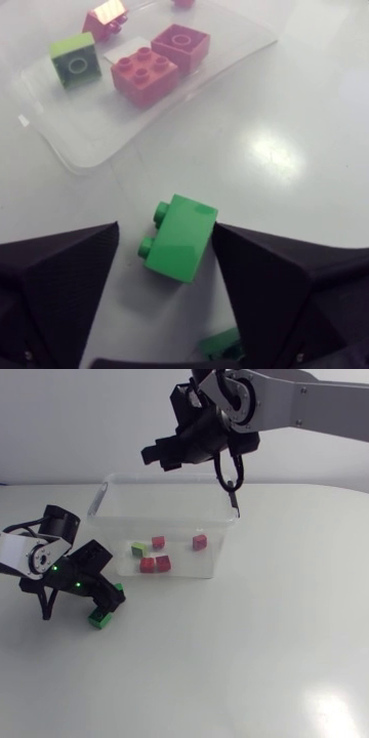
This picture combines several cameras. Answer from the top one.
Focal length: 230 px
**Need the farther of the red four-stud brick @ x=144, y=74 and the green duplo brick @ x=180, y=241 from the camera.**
the red four-stud brick

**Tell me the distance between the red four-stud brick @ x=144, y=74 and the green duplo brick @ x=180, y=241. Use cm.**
9.9 cm

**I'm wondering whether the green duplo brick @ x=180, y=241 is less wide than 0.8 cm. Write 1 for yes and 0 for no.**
0

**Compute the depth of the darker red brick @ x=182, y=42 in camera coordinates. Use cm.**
14.6 cm

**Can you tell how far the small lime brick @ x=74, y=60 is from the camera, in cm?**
13.7 cm

